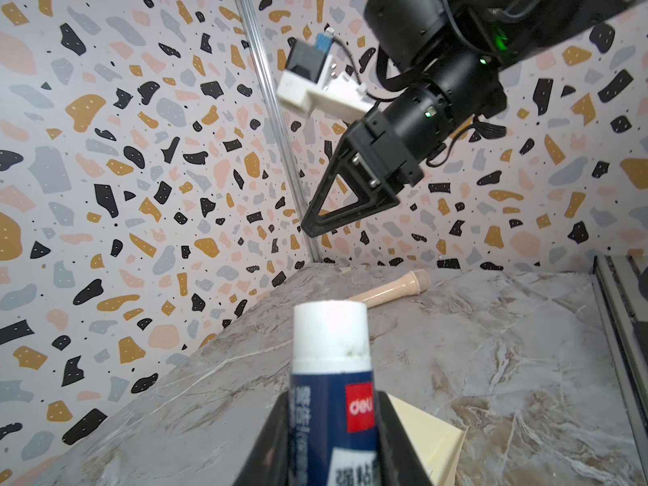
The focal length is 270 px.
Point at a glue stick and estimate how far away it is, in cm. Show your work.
Pixel: (333, 432)
Edges: (289, 395), (373, 392)
Size in pixels = √((373 − 289)² + (395 − 392)²) = 84 px
True size ≈ 2.2 cm
Distance from the camera = focal length × true size / size in pixels = 270 × 2.2 / 84 = 7.1 cm
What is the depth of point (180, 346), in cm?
61.7
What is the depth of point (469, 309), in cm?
50.4
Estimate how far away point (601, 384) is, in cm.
32.8
